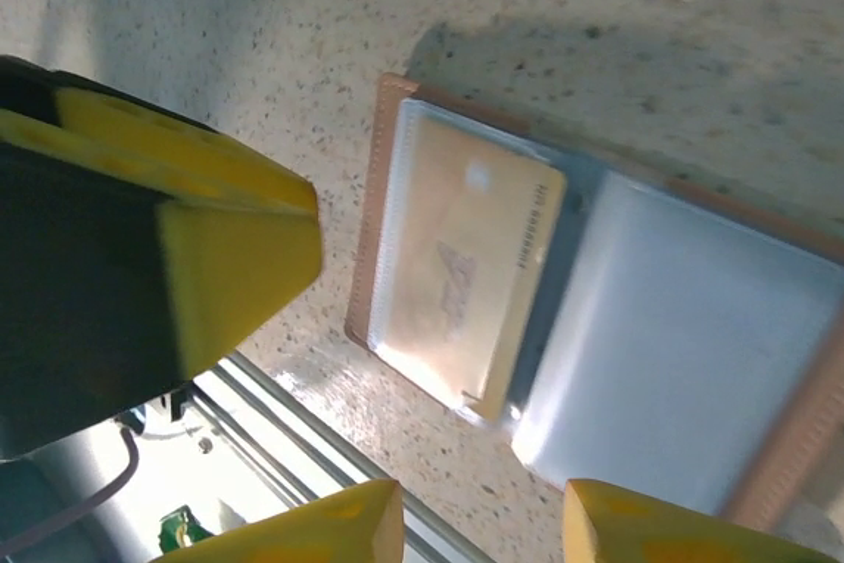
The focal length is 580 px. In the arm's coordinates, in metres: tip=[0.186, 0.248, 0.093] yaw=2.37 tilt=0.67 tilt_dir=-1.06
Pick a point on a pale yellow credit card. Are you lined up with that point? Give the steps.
Pale yellow credit card: at (473, 207)
Where the gripper would land if lowered vertically: (653, 363)
Error right in the image: about -0.056 m
Error up in the image: about 0.038 m
Image right, in the arm's axes = (cos(yaw), sin(yaw)) = (cos(2.37), sin(2.37)) = (-0.717, 0.697)
Image up, in the arm's axes = (-sin(yaw), cos(yaw)) = (-0.697, -0.717)
Move = error right * image right + error up * image up = -0.056 * (-0.717, 0.697) + 0.038 * (-0.697, -0.717) = (0.014, -0.066) m
New position = tip + move = (0.186, 0.248) + (0.014, -0.066) = (0.200, 0.182) m
Distance to move = sqrt(0.014^2 + (-0.066)^2) = 0.067 m
Lined up (within 0.02 m)? 0.067 >= 0.02, so no
